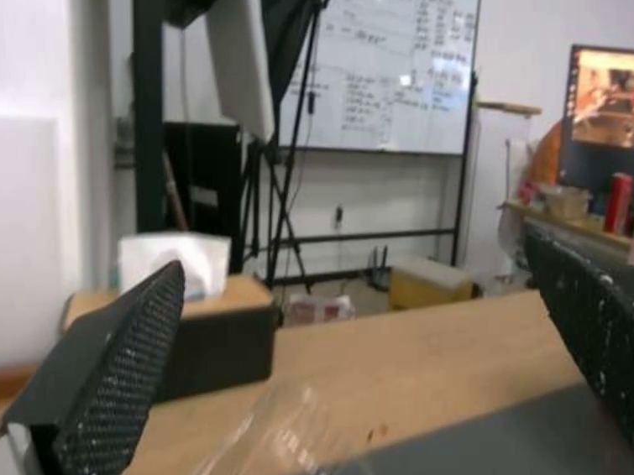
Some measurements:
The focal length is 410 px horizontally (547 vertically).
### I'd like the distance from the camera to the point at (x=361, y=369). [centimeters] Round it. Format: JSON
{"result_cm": 55}

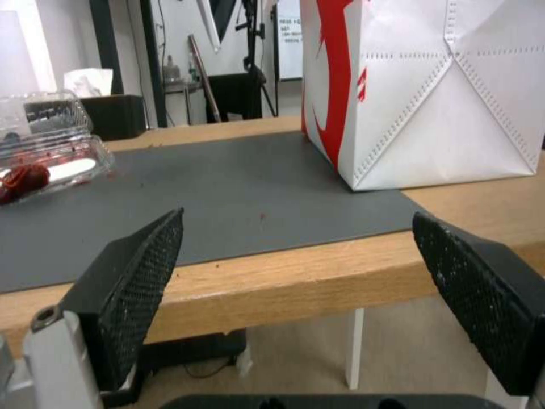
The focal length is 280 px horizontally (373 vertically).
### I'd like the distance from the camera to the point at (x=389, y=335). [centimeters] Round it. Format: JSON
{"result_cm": 120}

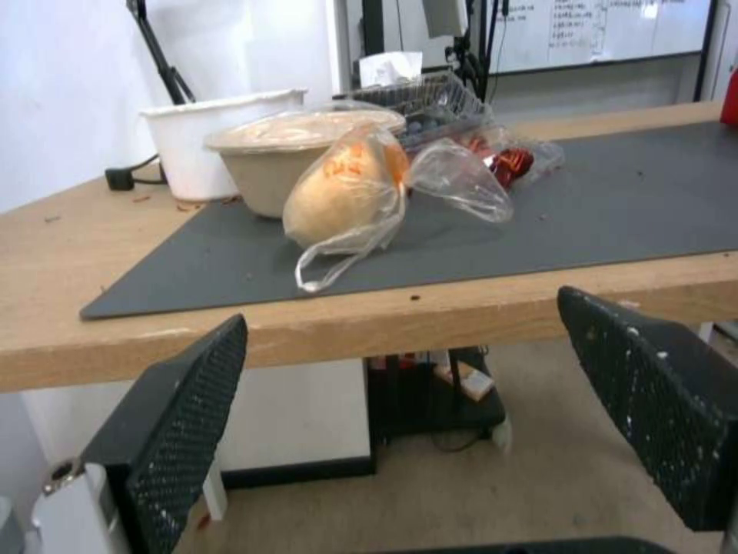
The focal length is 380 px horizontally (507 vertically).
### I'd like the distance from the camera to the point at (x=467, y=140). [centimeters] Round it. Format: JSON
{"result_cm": 49}

